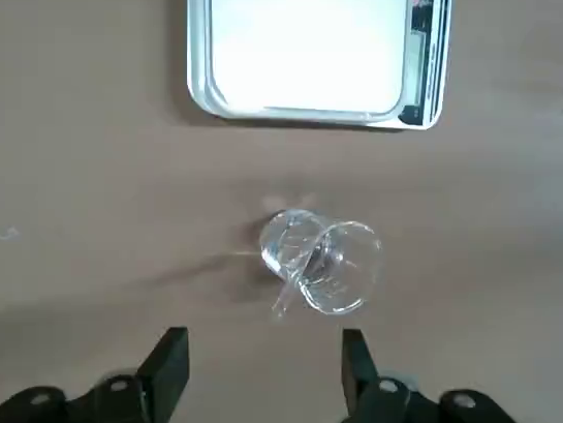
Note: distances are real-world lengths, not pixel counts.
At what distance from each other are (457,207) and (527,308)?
0.579 feet

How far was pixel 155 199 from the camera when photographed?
257 millimetres

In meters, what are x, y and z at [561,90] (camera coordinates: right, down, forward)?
(0.292, -0.126, 0.411)

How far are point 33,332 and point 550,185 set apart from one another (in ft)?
1.607

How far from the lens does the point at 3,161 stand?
22.1 centimetres

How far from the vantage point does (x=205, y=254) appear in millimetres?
277

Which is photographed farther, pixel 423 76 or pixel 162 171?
pixel 423 76

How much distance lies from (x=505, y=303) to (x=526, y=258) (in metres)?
0.055

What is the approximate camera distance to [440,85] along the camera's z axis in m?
0.316

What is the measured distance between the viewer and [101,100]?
236mm

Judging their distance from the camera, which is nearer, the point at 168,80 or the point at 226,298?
the point at 168,80

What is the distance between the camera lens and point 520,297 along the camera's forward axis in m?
0.436

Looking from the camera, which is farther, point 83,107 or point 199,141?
point 199,141

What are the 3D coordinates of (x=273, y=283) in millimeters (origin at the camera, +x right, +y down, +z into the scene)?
(-6, 55, 302)

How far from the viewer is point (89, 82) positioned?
9.12 inches

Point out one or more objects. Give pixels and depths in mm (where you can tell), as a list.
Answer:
- tiny clear glass cylindrical beaker (343, 267)
- flat silver-grey balance (306, 38): 247 mm
- thin clear rod (291, 290)

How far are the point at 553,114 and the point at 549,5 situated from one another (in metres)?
0.105

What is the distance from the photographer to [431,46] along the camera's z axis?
306 millimetres
